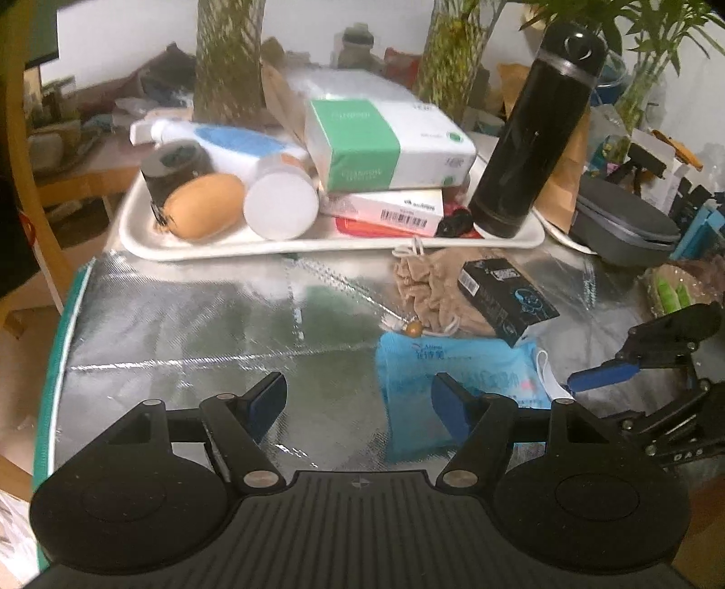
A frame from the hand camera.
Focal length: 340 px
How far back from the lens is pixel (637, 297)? 13.5 inches
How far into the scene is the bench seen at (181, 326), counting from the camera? 7.8 inches
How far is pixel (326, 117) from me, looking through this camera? 9.5 inches
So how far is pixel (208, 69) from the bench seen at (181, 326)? 10.7 inches
